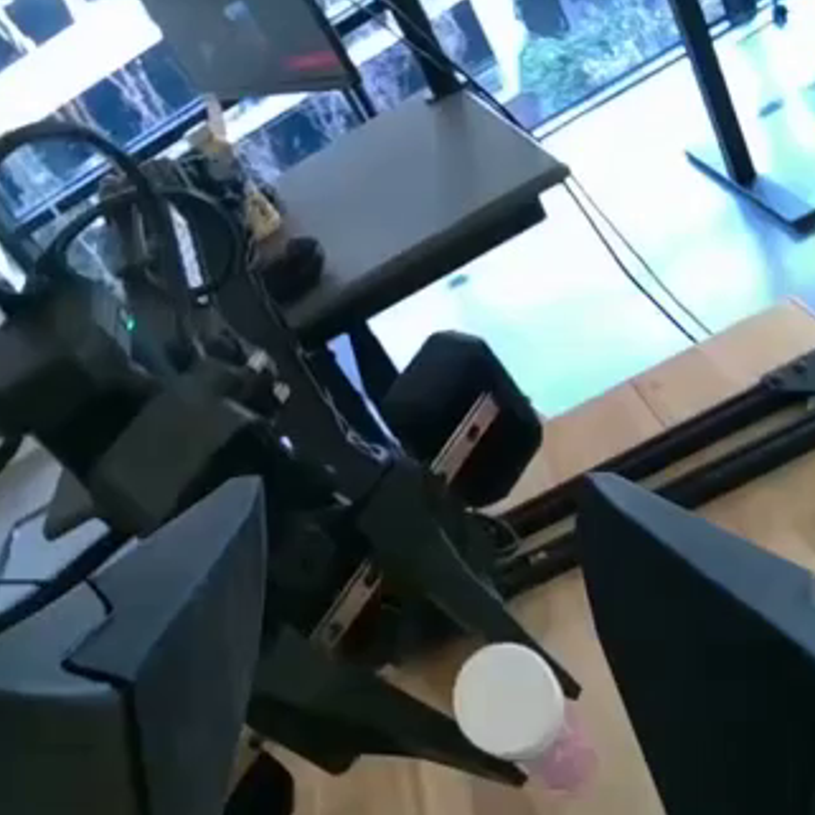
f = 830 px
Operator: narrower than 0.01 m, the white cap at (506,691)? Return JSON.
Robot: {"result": false}
